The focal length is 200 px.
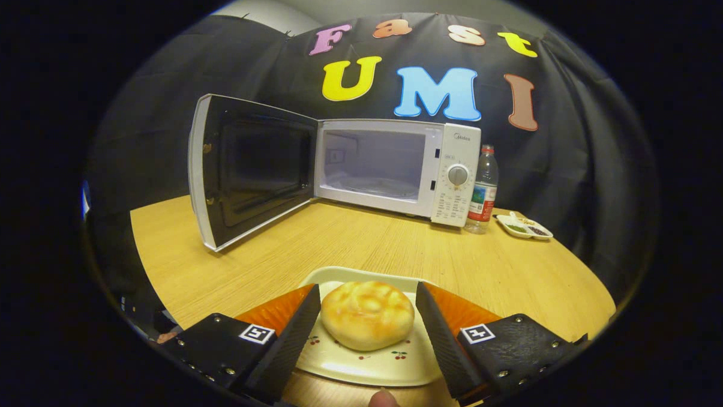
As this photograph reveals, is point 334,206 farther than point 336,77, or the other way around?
point 336,77

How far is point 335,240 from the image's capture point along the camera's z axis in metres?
0.331

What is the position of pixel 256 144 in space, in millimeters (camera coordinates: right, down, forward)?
(-172, -110, 276)

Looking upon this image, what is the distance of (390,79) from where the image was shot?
680mm

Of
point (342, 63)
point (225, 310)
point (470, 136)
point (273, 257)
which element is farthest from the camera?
point (342, 63)

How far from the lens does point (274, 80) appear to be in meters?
0.889

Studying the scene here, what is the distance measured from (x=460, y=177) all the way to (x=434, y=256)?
179 millimetres

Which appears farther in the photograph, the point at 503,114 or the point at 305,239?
the point at 503,114

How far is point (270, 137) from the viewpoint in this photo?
0.999ft

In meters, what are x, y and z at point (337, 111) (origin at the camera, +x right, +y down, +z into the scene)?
(-0.115, -0.483, 0.812)

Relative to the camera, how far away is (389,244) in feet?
1.061

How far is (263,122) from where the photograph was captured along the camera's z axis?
269 millimetres

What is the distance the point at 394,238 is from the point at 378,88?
739mm

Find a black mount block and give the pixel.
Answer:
[213, 346]

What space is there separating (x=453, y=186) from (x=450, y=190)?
0.011m

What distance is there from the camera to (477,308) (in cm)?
8.8

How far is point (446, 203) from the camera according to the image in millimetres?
373

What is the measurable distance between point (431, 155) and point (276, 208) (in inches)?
13.15
